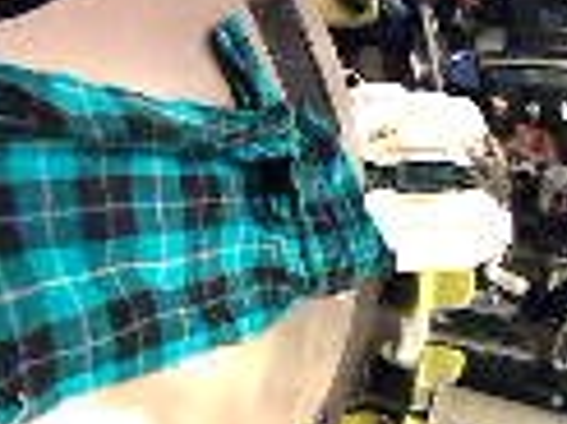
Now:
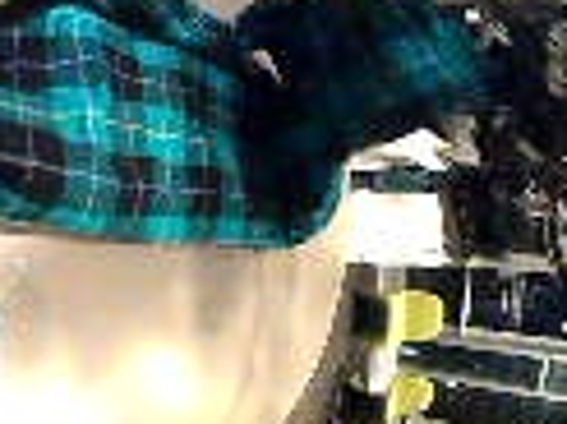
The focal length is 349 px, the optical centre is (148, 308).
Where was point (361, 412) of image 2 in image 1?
[390, 384]
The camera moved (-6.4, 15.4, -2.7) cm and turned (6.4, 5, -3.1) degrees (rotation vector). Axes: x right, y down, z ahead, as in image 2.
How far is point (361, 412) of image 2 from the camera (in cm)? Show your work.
Same point in image 1: (390, 384)
Lens distortion: too large to triangulate
Depth by eye ≈ 301.7 cm
